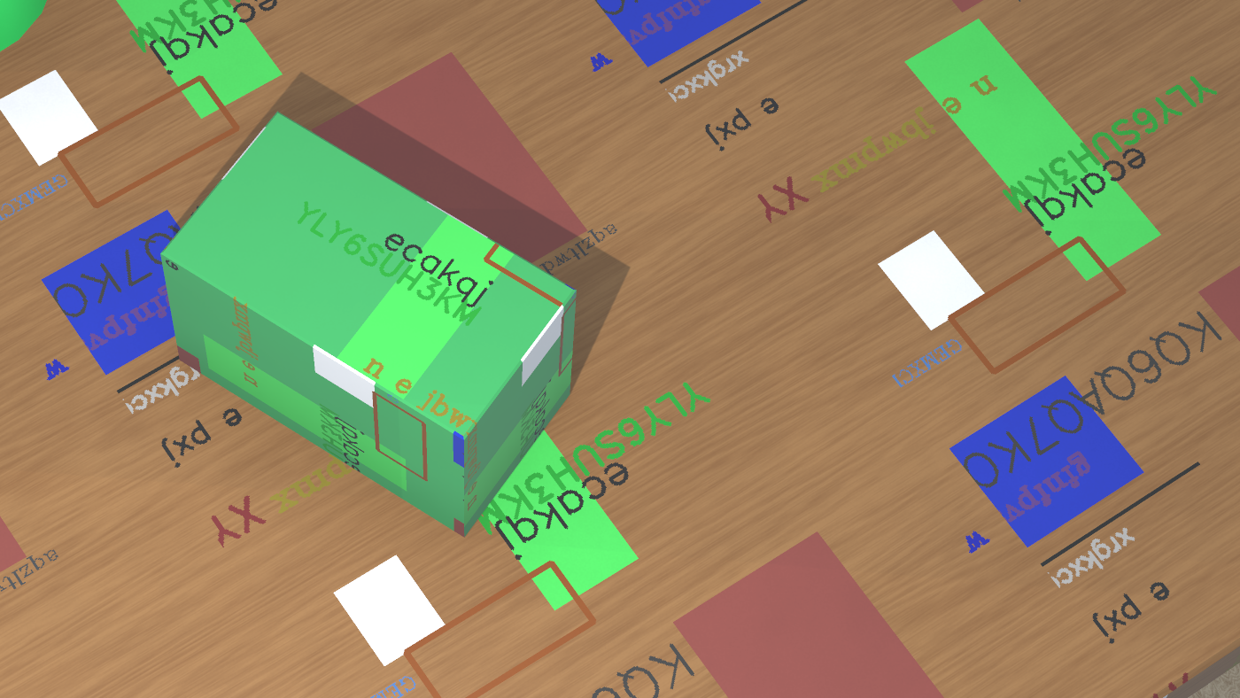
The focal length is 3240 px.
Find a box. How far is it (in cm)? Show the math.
Position in the image: (370, 321)
Edges: (195, 211), (544, 428)
Size in pixels = sqrt((544 - 195)^2 + (428 - 211)^2) = 411 px
Real size ≈ 14.1 cm
Depth = focal length * real size / size in pixels = 3240 * 14.1 / 411 = 111.2 cm
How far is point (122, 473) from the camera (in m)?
1.098
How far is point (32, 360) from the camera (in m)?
1.115
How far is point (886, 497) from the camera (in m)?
1.105
